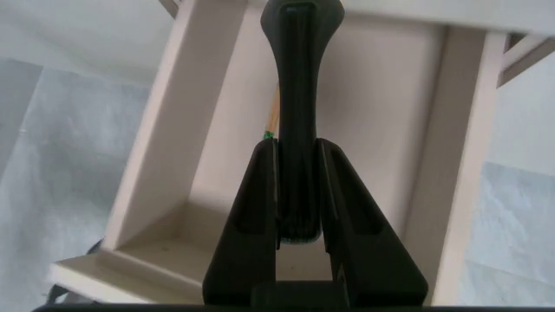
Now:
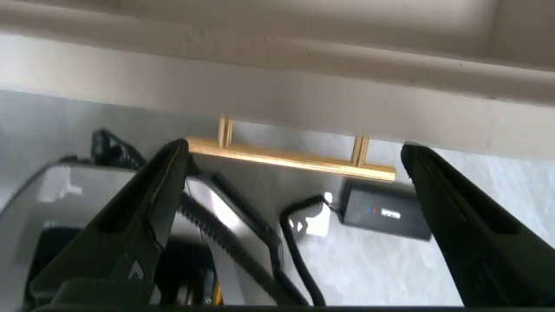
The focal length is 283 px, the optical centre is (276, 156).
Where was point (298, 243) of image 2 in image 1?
out of view
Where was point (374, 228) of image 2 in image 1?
out of view
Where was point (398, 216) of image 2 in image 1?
out of view
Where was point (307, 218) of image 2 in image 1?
out of view
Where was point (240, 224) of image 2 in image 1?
out of view
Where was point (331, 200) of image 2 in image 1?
out of view
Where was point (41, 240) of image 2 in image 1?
out of view
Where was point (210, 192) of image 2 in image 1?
out of view
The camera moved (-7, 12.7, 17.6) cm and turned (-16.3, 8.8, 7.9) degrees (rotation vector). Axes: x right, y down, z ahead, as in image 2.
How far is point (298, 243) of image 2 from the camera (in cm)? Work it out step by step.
Same point in image 1: out of view, so can't triangulate
Depth ≈ 71.2 cm
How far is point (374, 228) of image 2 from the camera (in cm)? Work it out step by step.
Same point in image 1: out of view, so can't triangulate
Depth ≈ 66.0 cm
